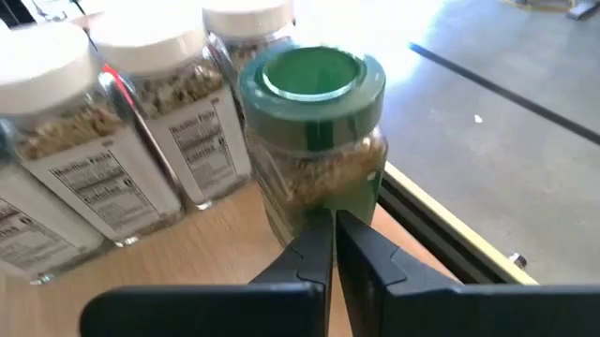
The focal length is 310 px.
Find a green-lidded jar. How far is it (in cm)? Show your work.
Pixel: (311, 87)
Endpoints: (308, 47), (327, 207)
Apparent span = √((327 - 308)² + (207 - 47)²) = 161 px
Actual span ≈ 5.3 cm
Distance from the camera = focal length · actual span / apparent span = 310 · 5.3 / 161 = 10.2 cm
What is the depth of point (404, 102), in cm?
154.6
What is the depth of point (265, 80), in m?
0.09
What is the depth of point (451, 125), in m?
1.42
